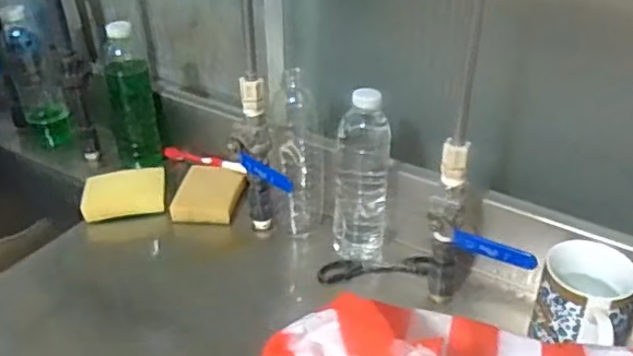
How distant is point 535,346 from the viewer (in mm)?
417

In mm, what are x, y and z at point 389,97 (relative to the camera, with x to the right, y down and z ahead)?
(97, -105, 875)

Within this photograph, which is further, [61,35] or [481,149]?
[61,35]

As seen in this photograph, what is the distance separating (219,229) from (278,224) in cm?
8.0

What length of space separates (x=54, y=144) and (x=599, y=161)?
30.80 inches

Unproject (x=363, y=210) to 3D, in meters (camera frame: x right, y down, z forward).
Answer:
(0.056, 0.038, 0.779)

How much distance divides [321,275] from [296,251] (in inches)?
4.36

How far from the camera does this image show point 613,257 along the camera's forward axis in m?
0.662

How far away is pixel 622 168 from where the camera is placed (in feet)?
2.418

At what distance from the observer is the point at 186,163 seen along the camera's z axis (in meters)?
0.978

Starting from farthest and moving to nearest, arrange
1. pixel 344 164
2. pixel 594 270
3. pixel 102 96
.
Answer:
pixel 102 96 → pixel 344 164 → pixel 594 270

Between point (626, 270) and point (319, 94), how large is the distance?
443 millimetres

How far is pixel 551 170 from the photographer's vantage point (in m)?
0.785

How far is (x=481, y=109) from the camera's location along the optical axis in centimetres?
80.7

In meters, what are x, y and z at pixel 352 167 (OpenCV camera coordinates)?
(0.041, -0.011, 0.747)

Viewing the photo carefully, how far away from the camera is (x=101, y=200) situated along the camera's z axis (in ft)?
2.878

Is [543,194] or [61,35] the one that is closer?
[543,194]

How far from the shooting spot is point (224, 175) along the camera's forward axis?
0.901 meters

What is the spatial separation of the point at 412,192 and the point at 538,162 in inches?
6.13

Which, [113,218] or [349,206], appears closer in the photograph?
[349,206]

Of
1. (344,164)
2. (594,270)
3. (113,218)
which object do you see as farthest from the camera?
(113,218)

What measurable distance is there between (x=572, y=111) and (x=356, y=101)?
0.834 feet

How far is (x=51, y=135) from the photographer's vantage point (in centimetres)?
104.3
